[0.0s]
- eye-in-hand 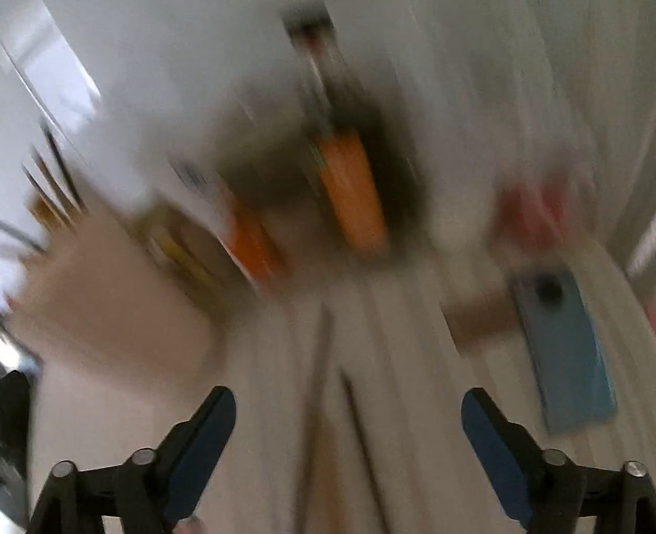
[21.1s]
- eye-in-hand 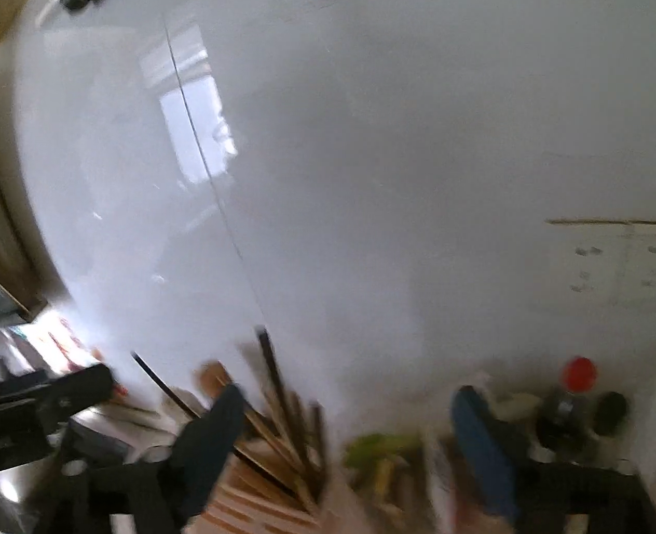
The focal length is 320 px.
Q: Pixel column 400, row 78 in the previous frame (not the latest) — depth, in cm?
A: 17.9 cm
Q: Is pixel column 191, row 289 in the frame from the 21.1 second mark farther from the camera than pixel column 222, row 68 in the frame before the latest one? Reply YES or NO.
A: YES
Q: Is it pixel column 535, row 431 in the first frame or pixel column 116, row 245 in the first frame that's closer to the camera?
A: pixel column 535, row 431 in the first frame
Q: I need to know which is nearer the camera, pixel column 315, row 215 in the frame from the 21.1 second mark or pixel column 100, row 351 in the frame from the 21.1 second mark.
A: pixel column 315, row 215 in the frame from the 21.1 second mark
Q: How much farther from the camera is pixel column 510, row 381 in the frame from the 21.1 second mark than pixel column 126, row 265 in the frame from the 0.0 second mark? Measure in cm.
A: 3.7 cm
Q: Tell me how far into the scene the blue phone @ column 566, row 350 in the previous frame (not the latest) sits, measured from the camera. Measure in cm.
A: 21.3 cm
